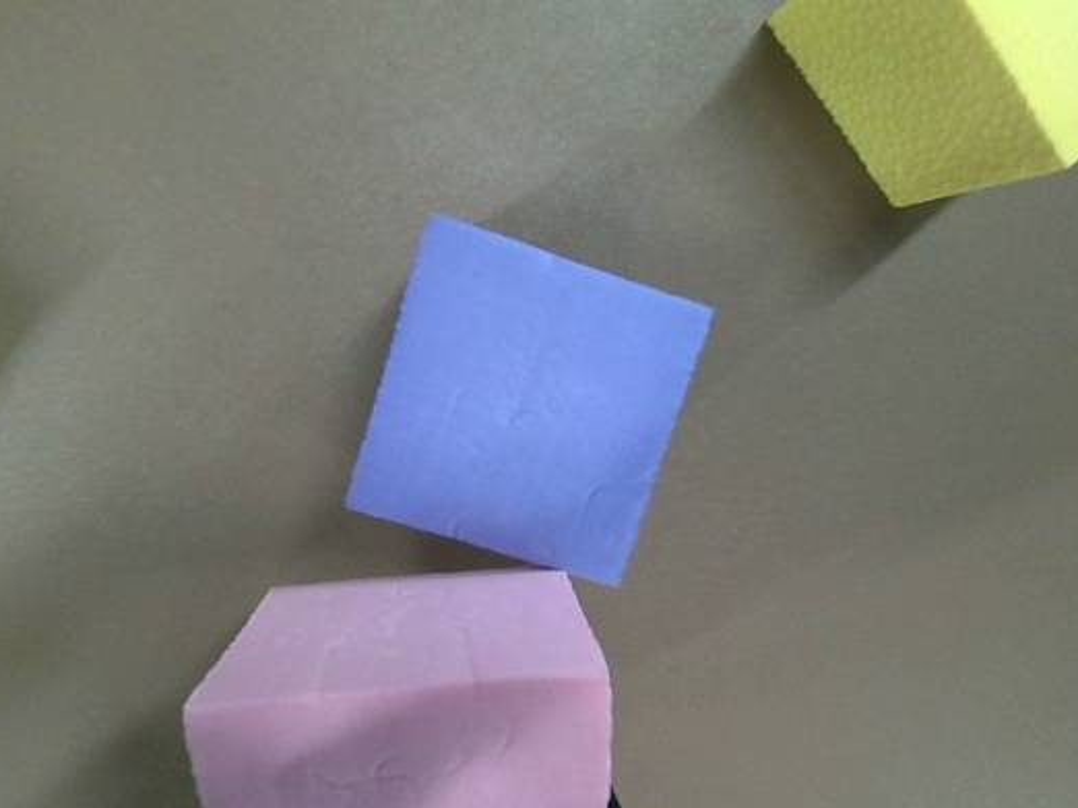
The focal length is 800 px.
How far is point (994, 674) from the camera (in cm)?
24.5
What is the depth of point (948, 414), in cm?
22.6
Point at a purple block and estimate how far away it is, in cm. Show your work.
Position in the image: (535, 383)
Edge pixels: (478, 544), (572, 264)
Apparent size = √((572 - 478)² + (544 - 264)²) = 295 px
Actual size ≈ 5.7 cm
Distance from the camera = focal length · actual size / apparent size = 800 · 5.7 / 295 = 15.5 cm
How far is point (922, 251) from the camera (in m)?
0.216
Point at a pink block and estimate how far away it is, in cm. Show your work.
Position in the image: (397, 734)
Edge pixels: (197, 781), (608, 781)
Apparent size = 608 - 197 = 411 px
Actual size ≈ 5.9 cm
Distance from the camera = focal length · actual size / apparent size = 800 · 5.9 / 411 = 11.5 cm
